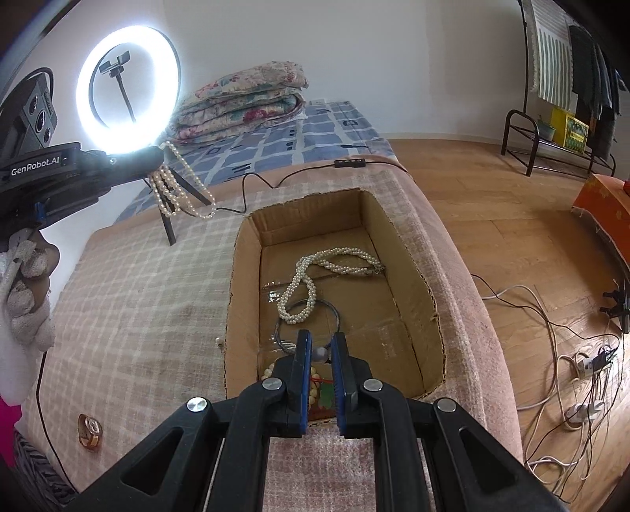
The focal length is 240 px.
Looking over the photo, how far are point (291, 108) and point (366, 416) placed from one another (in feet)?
3.899

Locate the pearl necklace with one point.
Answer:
(177, 189)

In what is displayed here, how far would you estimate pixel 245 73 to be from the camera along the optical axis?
770mm

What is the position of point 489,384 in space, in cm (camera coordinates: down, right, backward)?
(11.5, 17.8, -18.4)

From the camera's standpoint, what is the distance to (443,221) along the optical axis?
831 mm

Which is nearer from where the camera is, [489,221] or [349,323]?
[349,323]

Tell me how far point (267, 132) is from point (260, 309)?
923 mm

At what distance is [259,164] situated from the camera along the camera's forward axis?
0.644 m

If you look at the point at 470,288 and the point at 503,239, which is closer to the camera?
the point at 470,288

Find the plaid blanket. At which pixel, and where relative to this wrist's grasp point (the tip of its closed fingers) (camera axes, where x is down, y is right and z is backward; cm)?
[138,307], offset (2.1, -30.4, -19.8)

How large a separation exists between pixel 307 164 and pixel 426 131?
1397 millimetres

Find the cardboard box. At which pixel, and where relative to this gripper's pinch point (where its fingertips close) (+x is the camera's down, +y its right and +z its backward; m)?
(232, 299), offset (-0.011, -0.084, -0.098)

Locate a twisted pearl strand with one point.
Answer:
(302,268)

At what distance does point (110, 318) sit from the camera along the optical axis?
1.060 ft

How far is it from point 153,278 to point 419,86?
1.767 metres

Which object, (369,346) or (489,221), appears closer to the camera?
(369,346)

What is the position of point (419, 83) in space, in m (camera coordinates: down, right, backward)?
(-1.255, 0.679, -1.124)

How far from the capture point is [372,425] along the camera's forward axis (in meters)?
0.066

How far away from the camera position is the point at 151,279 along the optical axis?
1.207 ft

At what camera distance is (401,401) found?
0.230 feet

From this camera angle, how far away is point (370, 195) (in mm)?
295

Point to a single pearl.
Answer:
[321, 355]
